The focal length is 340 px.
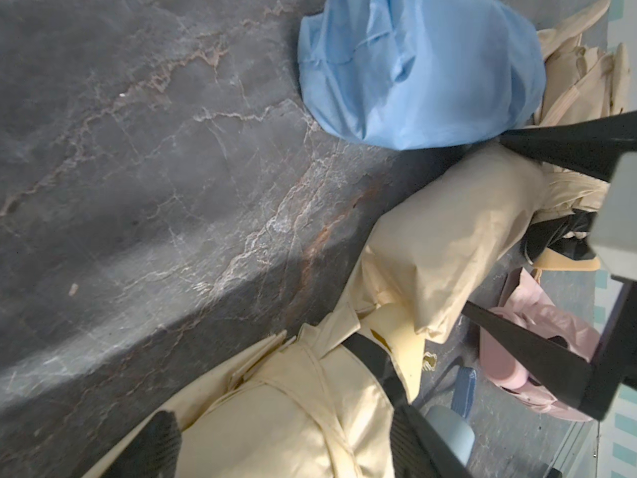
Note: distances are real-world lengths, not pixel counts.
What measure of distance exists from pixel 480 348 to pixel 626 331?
0.361ft

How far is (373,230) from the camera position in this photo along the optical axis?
0.192 meters

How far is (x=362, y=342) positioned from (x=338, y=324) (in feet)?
0.039

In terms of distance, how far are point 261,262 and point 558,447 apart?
1.835 ft

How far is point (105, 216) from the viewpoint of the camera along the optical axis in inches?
4.15

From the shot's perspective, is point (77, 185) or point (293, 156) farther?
point (293, 156)

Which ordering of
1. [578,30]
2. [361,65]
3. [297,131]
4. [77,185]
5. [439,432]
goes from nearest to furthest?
1. [77,185]
2. [361,65]
3. [297,131]
4. [439,432]
5. [578,30]

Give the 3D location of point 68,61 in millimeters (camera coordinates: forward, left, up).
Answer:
(95, 76, 51)

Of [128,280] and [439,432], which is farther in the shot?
[439,432]

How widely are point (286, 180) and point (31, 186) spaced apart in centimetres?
9.5

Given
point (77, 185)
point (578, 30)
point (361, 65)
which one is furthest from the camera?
point (578, 30)

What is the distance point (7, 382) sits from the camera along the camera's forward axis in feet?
0.300

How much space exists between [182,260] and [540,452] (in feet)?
1.702

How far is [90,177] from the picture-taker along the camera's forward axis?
3.99 inches

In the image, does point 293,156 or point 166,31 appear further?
point 293,156

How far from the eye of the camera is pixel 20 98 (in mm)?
88

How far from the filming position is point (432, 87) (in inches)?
5.54

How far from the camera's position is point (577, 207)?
1.027 feet

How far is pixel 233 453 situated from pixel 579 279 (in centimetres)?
53.5

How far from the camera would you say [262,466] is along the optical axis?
107 mm

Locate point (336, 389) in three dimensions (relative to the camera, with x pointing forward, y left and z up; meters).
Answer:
(0.128, -0.006, -0.053)

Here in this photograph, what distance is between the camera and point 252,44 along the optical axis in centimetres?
13.6

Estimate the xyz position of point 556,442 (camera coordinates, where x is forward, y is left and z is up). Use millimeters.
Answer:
(496, -316, -258)
